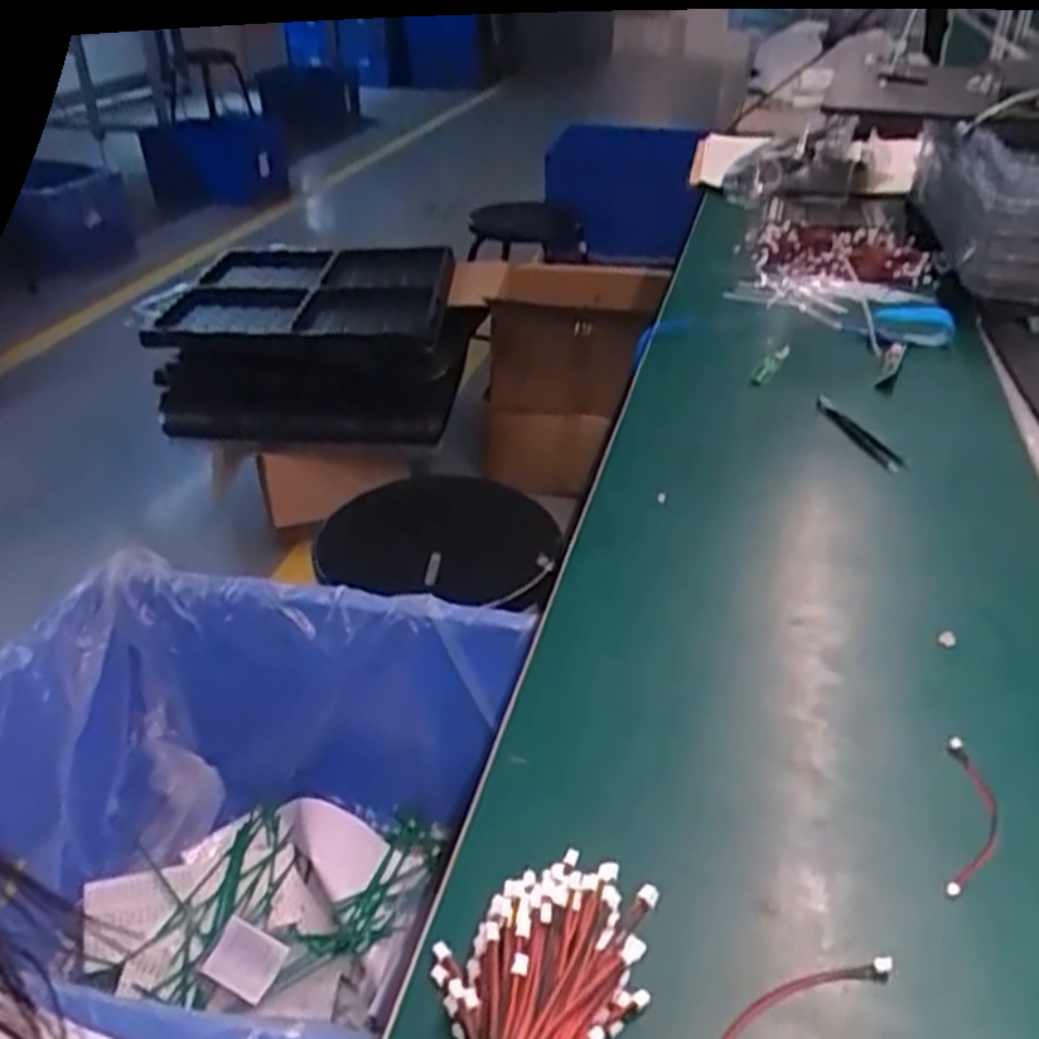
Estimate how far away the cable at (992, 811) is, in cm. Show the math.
Edge pixels: (958, 736), (956, 898)
Actual span ≈ 8.2 cm
Span in pixels = sqrt((958 - 956)^2 + (898 - 736)^2) = 162 px
Focal length ≈ 910 px
Depth = focal length * actual span / span in pixels = 910 * 8.2 / 162 = 46.1 cm
